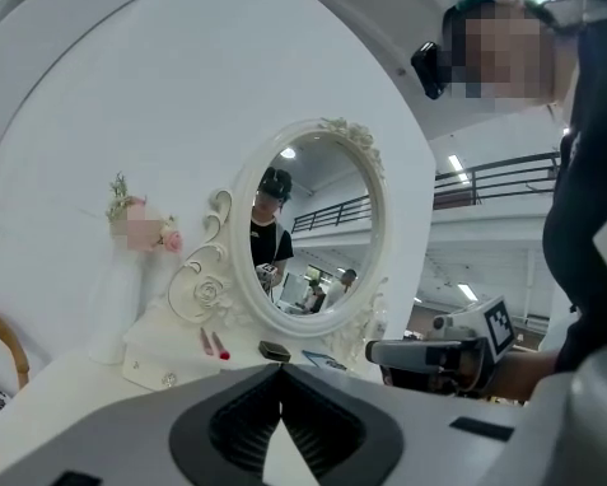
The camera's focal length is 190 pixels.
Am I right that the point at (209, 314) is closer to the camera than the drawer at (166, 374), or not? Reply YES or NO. NO
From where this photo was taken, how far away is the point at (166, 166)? approx. 14.6 inches
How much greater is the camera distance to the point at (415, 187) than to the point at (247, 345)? approx. 19.2 inches
